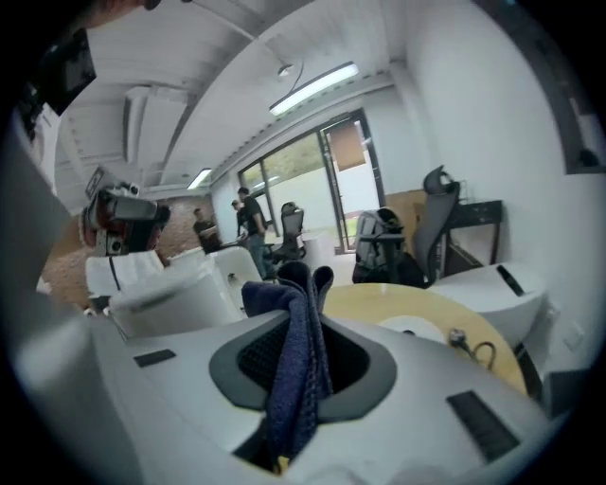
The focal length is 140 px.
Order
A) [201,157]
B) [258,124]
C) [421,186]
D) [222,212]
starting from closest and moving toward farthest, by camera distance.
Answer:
[421,186]
[258,124]
[201,157]
[222,212]

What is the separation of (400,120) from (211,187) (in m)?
5.129

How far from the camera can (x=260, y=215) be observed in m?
2.093

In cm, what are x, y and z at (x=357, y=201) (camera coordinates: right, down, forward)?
(96.2, -69.4, 247.0)

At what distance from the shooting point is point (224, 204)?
385.4cm

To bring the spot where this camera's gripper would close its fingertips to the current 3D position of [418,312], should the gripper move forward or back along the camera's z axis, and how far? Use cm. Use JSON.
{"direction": "forward", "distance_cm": 13.8}

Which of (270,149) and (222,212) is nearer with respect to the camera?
(270,149)

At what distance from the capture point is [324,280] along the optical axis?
0.121 meters

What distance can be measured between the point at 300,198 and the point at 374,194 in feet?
4.955

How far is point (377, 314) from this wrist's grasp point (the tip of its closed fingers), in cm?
28.6

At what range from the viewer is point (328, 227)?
2880 mm

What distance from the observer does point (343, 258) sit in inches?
103.77

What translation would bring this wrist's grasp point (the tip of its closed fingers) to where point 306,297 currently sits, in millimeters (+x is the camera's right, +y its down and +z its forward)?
(8, -7, 0)

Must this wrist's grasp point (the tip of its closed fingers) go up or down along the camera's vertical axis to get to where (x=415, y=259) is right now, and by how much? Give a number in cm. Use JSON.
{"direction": "down", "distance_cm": 9.3}

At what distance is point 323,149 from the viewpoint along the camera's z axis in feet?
8.053

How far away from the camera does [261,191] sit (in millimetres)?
3483

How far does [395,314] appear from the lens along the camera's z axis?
26.7cm

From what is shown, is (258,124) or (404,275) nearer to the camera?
(404,275)

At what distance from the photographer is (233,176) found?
3.577 m

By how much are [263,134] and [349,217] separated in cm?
249.8

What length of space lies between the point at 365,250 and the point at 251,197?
1.868 metres

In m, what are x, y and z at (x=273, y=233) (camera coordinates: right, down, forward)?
(-0.831, -0.147, 3.657)

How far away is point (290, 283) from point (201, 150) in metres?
3.719

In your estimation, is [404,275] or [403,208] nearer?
[404,275]

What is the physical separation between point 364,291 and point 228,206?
14.090 feet

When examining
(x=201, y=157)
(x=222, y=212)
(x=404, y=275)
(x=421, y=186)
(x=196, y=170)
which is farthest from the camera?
(x=222, y=212)

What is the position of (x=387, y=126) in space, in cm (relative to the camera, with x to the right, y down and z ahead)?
(125.4, -170.9, 163.3)
